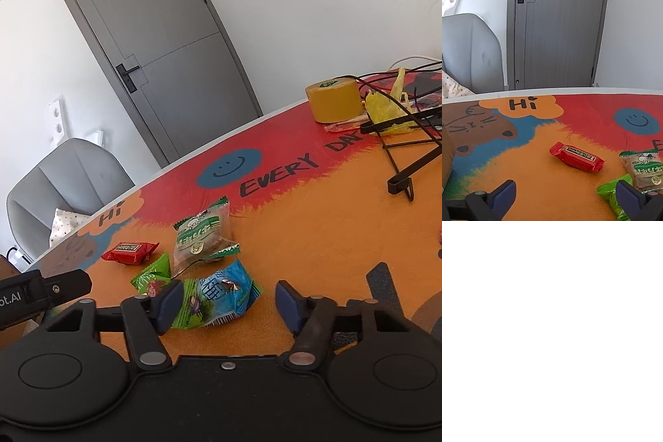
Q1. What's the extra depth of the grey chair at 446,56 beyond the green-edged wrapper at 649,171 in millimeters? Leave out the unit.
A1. 480

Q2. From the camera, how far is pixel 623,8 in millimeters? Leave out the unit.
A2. 1301

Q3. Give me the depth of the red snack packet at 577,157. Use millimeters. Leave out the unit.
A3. 228

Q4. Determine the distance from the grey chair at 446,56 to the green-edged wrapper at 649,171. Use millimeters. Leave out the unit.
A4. 775

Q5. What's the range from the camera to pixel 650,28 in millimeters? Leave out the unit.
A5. 1029

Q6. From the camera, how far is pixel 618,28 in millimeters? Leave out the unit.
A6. 1424

